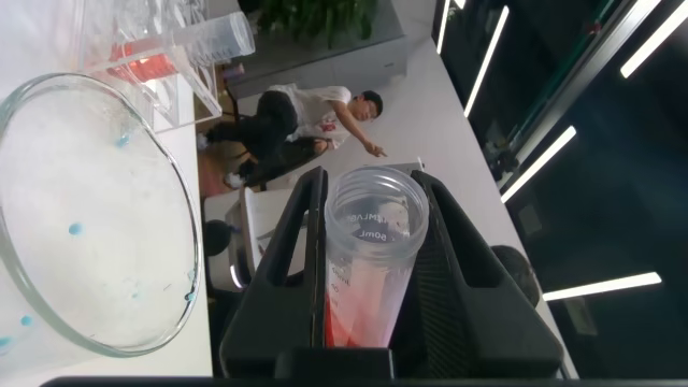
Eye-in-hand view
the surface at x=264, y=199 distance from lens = 2.03 m.
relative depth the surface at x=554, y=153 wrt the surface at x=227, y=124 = 1.53 m.
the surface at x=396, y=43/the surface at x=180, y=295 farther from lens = The surface at x=396, y=43.
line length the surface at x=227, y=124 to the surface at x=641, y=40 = 3.09 m.
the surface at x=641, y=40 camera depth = 2.61 m.
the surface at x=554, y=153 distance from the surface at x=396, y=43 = 2.07 m.
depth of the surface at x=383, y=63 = 3.37 m.
